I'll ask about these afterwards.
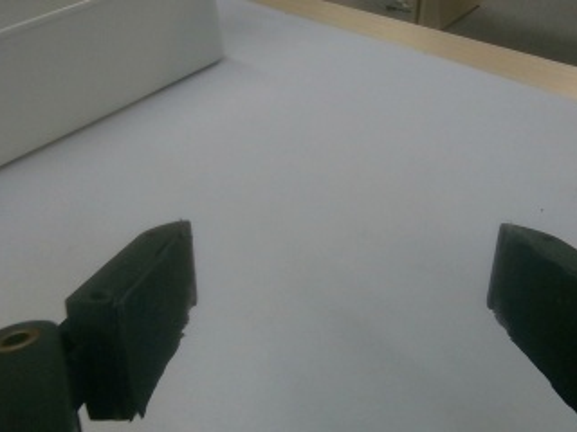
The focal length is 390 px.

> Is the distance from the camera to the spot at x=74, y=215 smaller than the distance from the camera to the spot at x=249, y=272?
No.
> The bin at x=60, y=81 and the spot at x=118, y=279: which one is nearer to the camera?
Of the bin at x=60, y=81 and the spot at x=118, y=279, the shallower in depth is the spot at x=118, y=279.
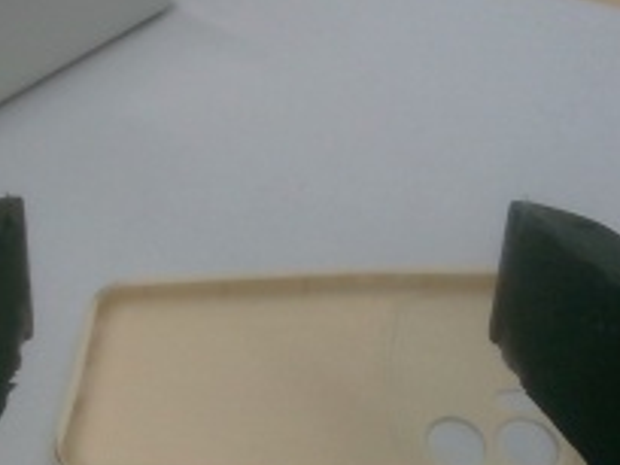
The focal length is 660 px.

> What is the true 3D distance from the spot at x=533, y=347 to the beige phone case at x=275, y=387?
The segment joining the spot at x=533, y=347 and the beige phone case at x=275, y=387 has a length of 147 mm.
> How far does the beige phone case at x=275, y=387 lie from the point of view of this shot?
The camera's distance to the beige phone case at x=275, y=387 comes out to 232 mm.
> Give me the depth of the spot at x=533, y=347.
The picture puts the spot at x=533, y=347 at a depth of 96 mm.
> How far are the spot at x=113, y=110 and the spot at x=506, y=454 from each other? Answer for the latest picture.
As the crow flies, the spot at x=113, y=110 to the spot at x=506, y=454 is 249 mm.
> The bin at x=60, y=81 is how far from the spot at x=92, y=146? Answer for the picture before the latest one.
The distance of the spot at x=92, y=146 from the bin at x=60, y=81 is about 56 mm.
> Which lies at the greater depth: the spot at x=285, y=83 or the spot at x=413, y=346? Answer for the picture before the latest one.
Comparing the spot at x=285, y=83 with the spot at x=413, y=346, the object at greater depth is the spot at x=285, y=83.
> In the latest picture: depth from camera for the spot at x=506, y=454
The camera is separated from the spot at x=506, y=454 by 215 mm.
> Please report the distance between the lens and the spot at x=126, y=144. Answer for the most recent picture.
The distance from the camera to the spot at x=126, y=144 is 327 mm.
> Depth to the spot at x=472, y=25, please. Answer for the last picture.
In camera coordinates, the spot at x=472, y=25 has a depth of 376 mm.
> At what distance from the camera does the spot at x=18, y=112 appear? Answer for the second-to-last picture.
The spot at x=18, y=112 has a depth from the camera of 317 mm.
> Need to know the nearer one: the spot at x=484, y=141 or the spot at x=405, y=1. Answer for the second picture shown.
Looking at the spot at x=484, y=141 and the spot at x=405, y=1, what sits nearer the lens is the spot at x=484, y=141.
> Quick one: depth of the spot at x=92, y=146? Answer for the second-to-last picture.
Along the camera's viewing axis, the spot at x=92, y=146 is 341 mm out.
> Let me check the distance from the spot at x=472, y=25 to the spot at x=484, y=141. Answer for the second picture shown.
The distance from the spot at x=472, y=25 to the spot at x=484, y=141 is 98 mm.
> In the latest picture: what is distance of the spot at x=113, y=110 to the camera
The camera is separated from the spot at x=113, y=110 by 347 mm.
